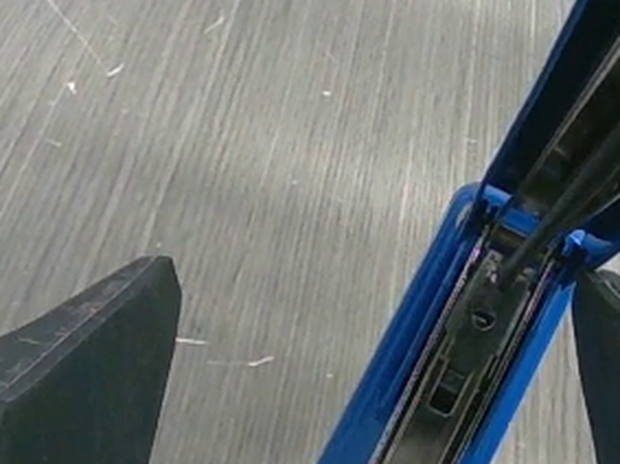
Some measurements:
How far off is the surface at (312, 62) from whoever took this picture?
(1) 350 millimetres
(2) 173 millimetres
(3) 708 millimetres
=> 1
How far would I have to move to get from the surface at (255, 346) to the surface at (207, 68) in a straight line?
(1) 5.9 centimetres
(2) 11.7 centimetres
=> 2
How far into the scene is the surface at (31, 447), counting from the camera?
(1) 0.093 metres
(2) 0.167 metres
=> 1
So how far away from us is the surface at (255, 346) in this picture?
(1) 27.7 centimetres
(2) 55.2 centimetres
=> 1
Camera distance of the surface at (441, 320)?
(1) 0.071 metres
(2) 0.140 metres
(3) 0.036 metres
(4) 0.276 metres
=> 2
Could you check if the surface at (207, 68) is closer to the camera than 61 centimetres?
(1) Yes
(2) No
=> 1
